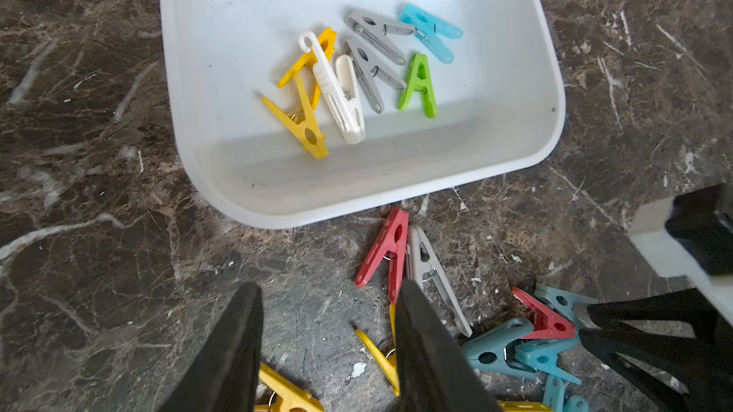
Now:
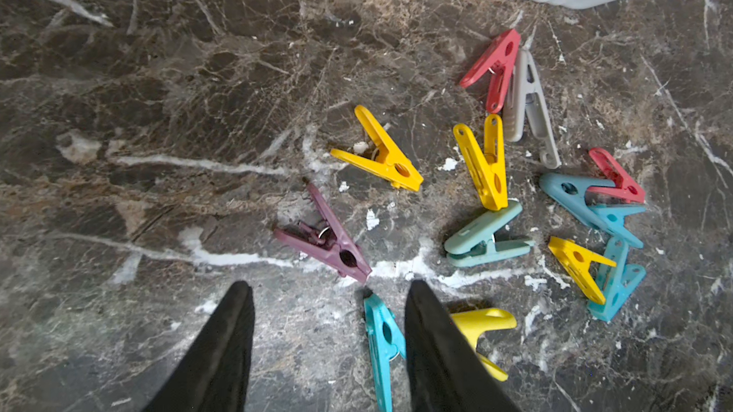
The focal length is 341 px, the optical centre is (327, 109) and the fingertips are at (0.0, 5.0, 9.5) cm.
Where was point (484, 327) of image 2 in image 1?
out of view
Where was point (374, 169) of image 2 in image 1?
out of view
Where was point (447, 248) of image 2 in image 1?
out of view
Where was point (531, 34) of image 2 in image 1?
[425, 197]
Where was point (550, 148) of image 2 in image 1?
[459, 318]
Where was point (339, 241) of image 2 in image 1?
out of view
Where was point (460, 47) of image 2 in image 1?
[352, 240]
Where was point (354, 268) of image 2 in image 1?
out of view
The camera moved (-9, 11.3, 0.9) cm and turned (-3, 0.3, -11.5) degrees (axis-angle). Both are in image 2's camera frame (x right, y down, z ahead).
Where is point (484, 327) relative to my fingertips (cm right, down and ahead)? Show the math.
In image 1: out of view, so can't triangulate
Depth ≈ 19.7 cm
Right of the camera ≈ 9.1 cm
Down from the camera ≈ 11.8 cm
Offset = (right, down, depth) - fingertips = (9.1, 11.8, 19.7) - (0.0, 5.0, 9.5) = (9.1, 6.8, 10.2) cm
Between the fingers? no
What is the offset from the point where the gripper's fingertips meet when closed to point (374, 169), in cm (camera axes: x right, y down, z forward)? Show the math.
In image 1: out of view, so can't triangulate
Depth ≈ 18.6 cm
Right of the camera ≈ 2.6 cm
Down from the camera ≈ 3.1 cm
Offset = (right, down, depth) - fingertips = (2.6, 3.1, 18.6) - (0.0, 5.0, 9.5) = (2.6, -1.9, 9.1) cm
Between the fingers? no
